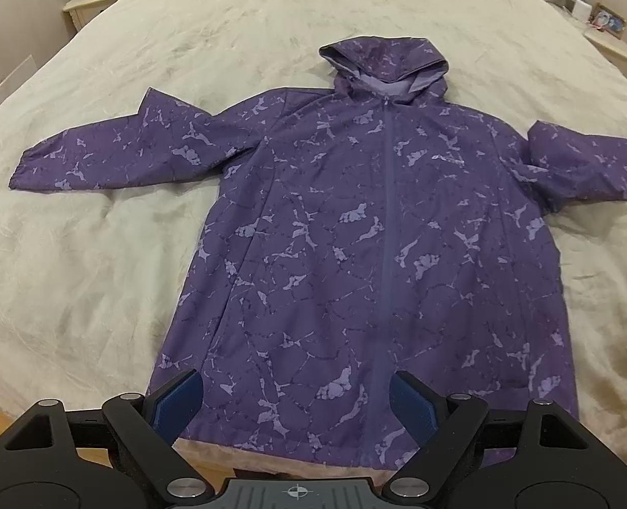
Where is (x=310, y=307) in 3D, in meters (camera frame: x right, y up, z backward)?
(-0.003, -0.051, -0.365)

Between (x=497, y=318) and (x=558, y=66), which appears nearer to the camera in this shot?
(x=497, y=318)

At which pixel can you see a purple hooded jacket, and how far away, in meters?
(351,235), 0.414 meters

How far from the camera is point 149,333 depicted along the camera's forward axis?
349 mm

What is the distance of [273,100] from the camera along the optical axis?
0.542m

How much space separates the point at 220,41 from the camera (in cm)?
68.9

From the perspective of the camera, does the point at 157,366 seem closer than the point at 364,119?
Yes

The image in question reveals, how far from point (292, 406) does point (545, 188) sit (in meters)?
0.425

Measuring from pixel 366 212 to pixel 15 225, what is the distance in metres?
0.479

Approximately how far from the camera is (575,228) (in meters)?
0.441

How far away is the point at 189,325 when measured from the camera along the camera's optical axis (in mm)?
346

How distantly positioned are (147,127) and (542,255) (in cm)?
55.6

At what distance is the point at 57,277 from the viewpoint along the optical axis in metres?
0.373

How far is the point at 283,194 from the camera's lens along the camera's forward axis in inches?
17.53

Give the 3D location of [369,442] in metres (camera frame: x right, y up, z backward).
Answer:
(0.052, -0.167, -0.304)

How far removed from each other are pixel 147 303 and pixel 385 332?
0.806ft

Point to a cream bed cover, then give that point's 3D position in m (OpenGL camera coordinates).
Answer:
[98,256], at (-0.255, 0.003, -0.397)

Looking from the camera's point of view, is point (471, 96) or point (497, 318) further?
point (471, 96)

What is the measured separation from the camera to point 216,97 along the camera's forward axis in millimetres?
567
